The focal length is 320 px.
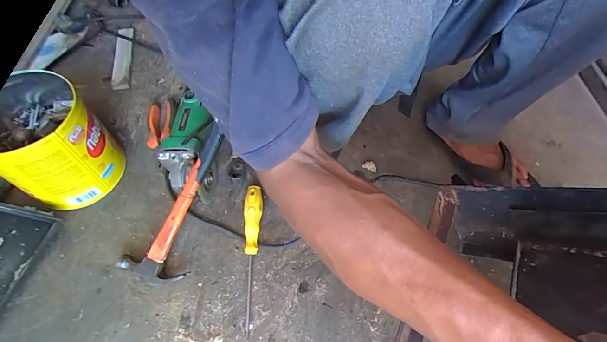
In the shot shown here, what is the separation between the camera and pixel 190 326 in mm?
438

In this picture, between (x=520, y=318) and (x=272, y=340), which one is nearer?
(x=520, y=318)

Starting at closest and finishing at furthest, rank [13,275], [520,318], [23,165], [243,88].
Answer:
1. [520,318]
2. [243,88]
3. [23,165]
4. [13,275]

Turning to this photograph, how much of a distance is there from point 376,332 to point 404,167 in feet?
0.93

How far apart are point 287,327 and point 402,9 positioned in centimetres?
41.1

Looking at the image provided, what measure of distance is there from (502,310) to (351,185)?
0.406 feet

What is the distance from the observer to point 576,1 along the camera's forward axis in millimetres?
299

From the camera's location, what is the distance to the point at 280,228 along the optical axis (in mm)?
523

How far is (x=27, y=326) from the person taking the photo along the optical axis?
1.400ft

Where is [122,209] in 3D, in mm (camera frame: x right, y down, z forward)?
(-291, 62, 522)

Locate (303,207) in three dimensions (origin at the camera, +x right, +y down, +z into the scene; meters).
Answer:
(0.000, 0.028, 0.249)

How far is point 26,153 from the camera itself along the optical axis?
36.9 cm

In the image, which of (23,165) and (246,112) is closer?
(246,112)

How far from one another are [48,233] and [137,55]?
44.9 cm

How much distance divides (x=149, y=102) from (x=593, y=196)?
0.72 m

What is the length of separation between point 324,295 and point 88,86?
64.4cm

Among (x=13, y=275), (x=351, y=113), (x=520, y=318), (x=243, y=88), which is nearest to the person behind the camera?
(x=520, y=318)

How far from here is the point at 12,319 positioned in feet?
1.39

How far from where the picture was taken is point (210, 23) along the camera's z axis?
0.676 feet

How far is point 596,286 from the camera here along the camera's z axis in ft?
0.92

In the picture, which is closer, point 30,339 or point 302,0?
point 302,0

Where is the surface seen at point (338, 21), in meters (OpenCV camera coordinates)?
(0.020, -0.085, 0.185)

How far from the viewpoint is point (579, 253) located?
0.986 ft
